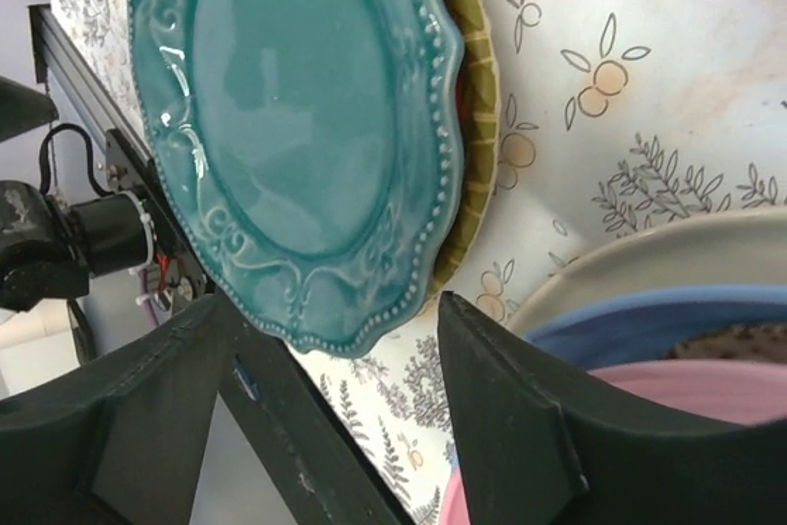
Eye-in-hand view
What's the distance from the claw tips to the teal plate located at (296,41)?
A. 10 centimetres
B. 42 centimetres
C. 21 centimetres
A
